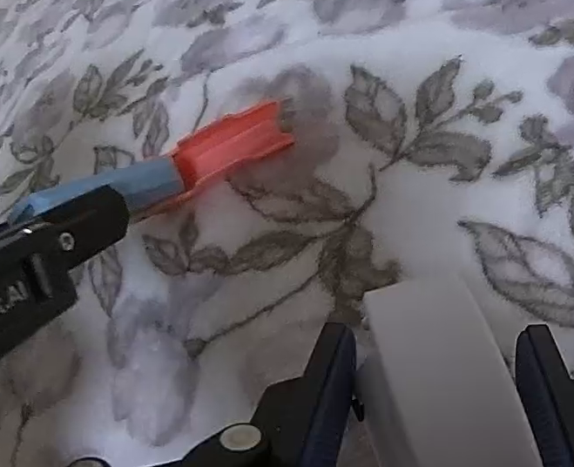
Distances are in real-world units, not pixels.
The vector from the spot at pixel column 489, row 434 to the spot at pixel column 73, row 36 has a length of forty-two centimetres.
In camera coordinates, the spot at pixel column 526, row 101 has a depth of nineteen centimetres.
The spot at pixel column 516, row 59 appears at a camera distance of twenty centimetres.
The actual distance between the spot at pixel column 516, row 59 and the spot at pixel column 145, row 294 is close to nineteen centimetres.
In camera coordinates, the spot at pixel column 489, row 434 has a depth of eight centimetres.
